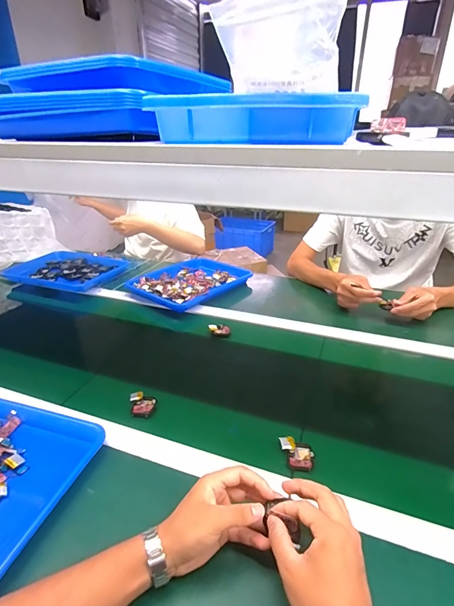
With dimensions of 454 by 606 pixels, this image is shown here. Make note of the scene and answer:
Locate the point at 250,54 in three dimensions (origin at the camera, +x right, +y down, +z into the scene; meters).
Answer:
(0.021, -0.223, 0.312)

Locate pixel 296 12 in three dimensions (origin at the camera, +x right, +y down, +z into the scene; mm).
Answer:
(57, -241, 289)

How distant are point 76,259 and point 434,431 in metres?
1.24

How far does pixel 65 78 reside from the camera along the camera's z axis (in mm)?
455

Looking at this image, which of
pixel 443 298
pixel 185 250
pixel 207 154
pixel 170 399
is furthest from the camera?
pixel 185 250

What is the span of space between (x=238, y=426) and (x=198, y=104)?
444mm

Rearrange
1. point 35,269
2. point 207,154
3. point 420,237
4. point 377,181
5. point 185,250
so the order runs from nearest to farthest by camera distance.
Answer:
point 377,181
point 207,154
point 420,237
point 35,269
point 185,250

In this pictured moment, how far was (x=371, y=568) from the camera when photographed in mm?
377

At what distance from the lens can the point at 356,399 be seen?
115.7 centimetres

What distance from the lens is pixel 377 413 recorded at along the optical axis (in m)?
1.13

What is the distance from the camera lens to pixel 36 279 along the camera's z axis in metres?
1.04

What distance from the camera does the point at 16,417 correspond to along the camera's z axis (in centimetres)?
55.4

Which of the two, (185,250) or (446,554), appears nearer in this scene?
(446,554)

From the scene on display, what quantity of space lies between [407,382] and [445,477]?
61.9 centimetres

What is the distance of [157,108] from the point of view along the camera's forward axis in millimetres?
345

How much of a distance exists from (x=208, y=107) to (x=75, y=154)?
0.16 m

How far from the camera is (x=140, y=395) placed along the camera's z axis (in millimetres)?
609

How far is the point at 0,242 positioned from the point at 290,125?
1180 millimetres

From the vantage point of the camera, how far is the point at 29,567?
387 mm

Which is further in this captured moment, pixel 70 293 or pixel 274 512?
pixel 70 293

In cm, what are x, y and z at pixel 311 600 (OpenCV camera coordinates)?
(7.2, 25.4, 29.8)

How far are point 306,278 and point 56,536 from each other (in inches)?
32.73
